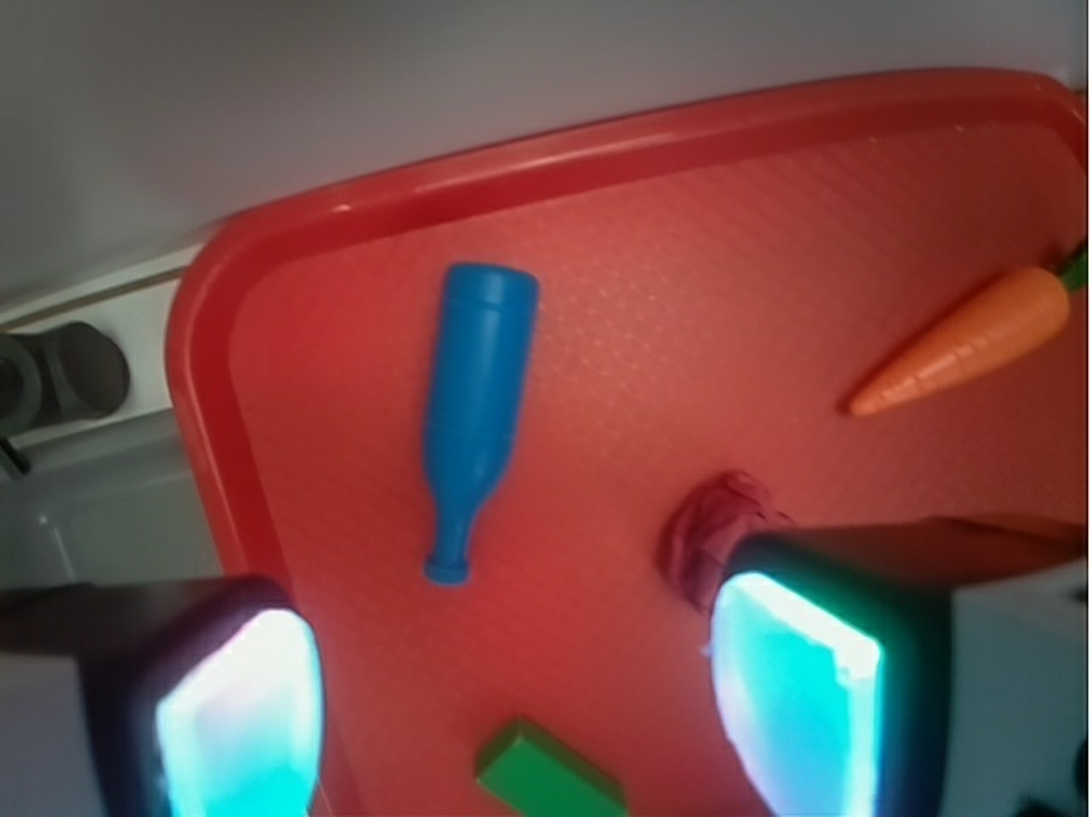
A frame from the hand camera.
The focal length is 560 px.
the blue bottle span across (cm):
3.0
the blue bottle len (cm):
11.4
